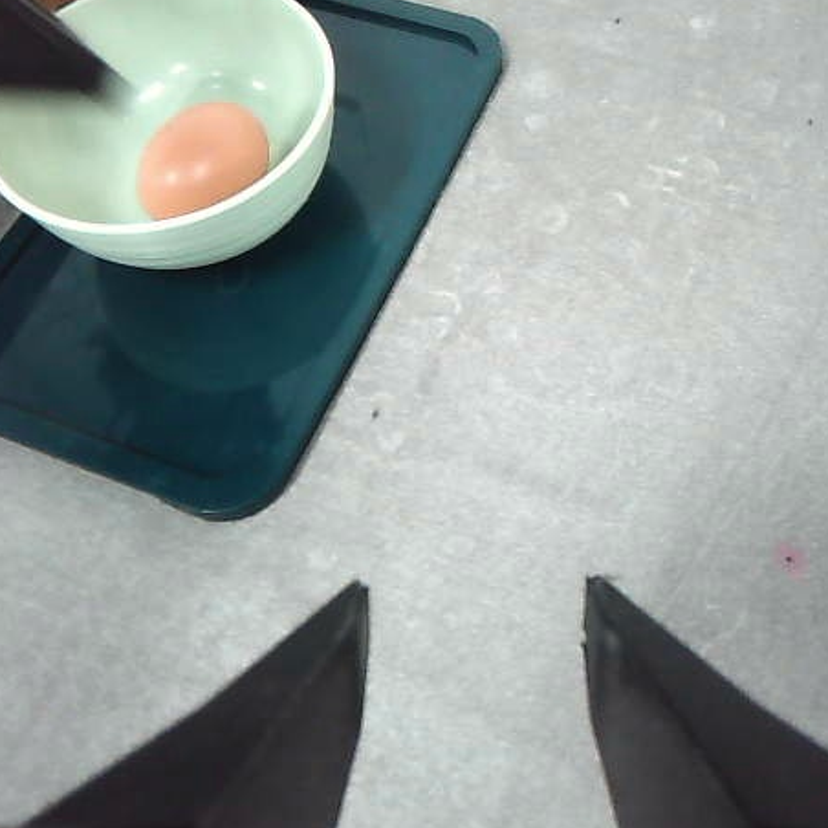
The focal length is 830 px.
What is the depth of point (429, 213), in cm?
36.0
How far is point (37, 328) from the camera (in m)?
0.338
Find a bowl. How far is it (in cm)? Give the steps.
Position in the image: (195, 35)
Edge pixels: (75, 32), (287, 221)
Apparent size = sqrt((287 - 75)^2 + (221 - 32)^2) = 284 px
Real size: about 11.1 cm
Depth = focal length * real size / apparent size = 830 * 11.1 / 284 = 32.4 cm
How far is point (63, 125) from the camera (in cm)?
31.8
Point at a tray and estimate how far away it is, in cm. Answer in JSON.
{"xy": [184, 383], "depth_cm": 32.4}
